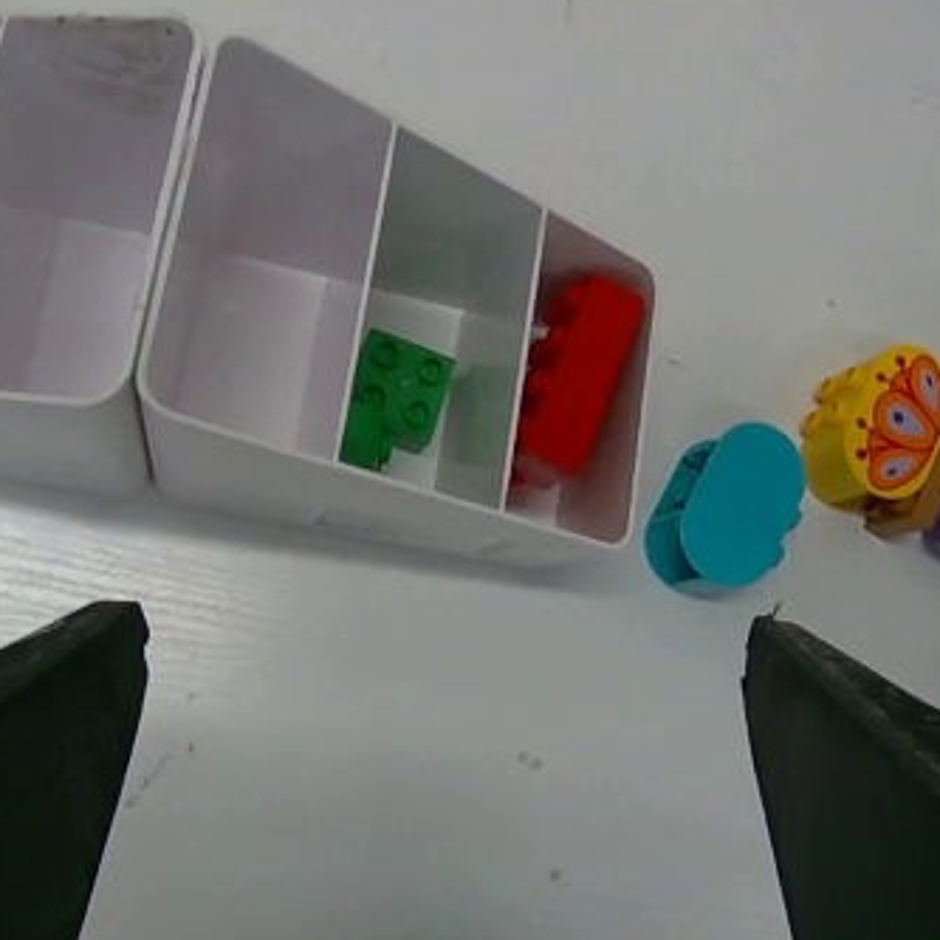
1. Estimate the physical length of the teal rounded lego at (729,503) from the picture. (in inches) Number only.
2.6
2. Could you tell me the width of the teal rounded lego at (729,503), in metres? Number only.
0.047
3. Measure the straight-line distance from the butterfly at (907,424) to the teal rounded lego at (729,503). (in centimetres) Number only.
8.3
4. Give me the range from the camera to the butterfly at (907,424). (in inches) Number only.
16.4
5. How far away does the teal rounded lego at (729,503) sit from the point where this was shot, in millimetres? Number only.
391
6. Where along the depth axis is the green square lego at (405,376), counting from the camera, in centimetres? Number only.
37.3
